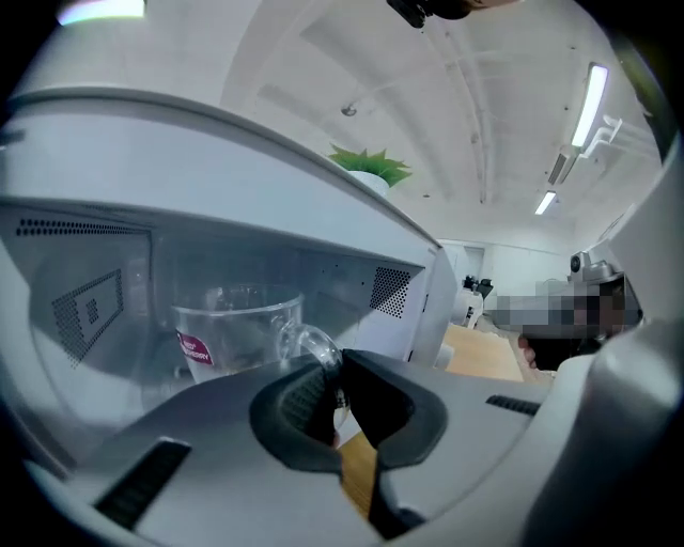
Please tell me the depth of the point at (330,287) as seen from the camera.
28.5 centimetres.
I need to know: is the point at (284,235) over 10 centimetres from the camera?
No.
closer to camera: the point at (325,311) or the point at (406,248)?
The point at (406,248).
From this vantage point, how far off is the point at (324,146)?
352.7 centimetres.
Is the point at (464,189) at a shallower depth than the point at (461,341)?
No.
